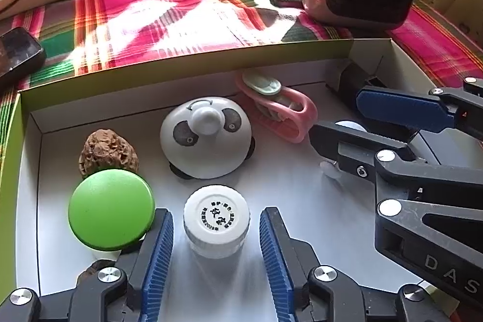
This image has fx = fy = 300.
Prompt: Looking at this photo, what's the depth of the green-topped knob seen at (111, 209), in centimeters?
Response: 10.2 cm

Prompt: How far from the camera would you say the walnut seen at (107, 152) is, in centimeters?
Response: 12.1 cm

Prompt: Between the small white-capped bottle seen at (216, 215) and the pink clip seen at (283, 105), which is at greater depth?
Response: the pink clip

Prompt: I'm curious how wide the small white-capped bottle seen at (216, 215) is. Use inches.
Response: 1.0 in

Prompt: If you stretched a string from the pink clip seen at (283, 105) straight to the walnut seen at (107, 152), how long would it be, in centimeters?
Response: 8.9 cm

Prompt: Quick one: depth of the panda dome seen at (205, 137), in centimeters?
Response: 14.1 cm

